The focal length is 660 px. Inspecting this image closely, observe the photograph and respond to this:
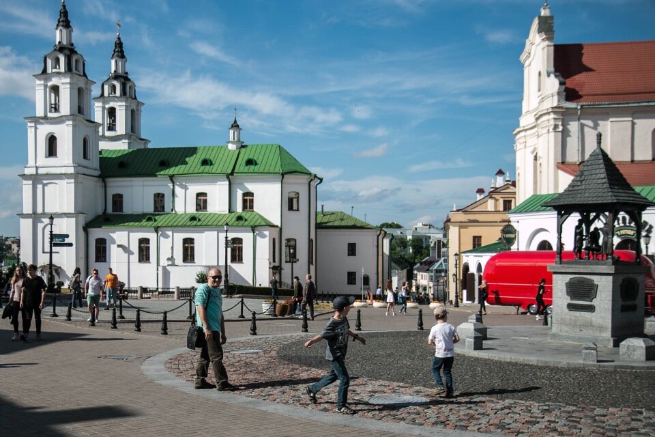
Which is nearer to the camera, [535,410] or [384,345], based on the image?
[535,410]

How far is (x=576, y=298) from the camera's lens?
16.4 m

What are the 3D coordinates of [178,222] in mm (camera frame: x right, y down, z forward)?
(-13178, 332, 58344)

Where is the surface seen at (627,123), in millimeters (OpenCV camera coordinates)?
(20204, -6367, 44469)

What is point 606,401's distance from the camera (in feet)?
34.0

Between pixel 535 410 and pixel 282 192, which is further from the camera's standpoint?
pixel 282 192

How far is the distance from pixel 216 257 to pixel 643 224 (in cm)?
3374

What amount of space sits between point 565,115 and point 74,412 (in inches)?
1644

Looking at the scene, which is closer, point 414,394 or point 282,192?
point 414,394

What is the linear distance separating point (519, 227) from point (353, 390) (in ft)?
109

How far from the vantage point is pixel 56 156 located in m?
58.0

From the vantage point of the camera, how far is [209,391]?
35.9ft

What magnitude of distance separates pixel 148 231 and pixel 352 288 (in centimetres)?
2054

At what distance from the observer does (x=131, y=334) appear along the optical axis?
802 inches

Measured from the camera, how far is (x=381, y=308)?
4019cm

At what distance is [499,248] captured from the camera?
47.8 m

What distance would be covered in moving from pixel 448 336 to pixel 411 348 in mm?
6694

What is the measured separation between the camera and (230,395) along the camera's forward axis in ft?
35.0

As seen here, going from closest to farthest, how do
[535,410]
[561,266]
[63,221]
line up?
[535,410] → [561,266] → [63,221]

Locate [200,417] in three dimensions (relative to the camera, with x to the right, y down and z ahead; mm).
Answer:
(-1748, 2747, 9117)

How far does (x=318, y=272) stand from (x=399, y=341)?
47040 millimetres

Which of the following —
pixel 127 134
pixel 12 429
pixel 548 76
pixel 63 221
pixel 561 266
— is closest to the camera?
pixel 12 429

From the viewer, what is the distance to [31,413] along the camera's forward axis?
9.12 m
